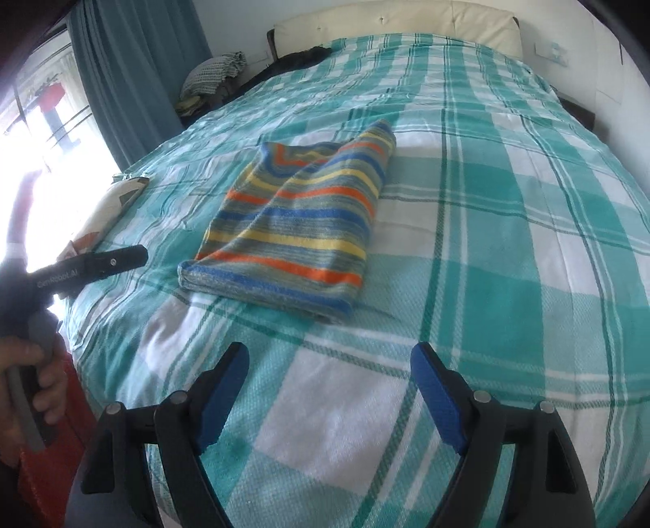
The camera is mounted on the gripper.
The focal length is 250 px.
Operator: what is distance of the point at (x=167, y=250) to the camera
Answer in inches. Roughly is fine.
Robot: Depth: 11 inches.
Operator: Quick one: the point at (x=453, y=296) or the point at (x=247, y=476), which is farther out from the camera?
Robot: Probably the point at (x=453, y=296).
Operator: Work out how far the point at (x=265, y=221) is from the camera's viewpoint. Answer in inches. Roughly is fine.
Robot: Close to 9 inches.
Operator: How much distance separates the camera from the point at (x=406, y=451)? Answer in inches. Roughly is fine.
Robot: The camera is 4 inches from the point at (x=406, y=451).
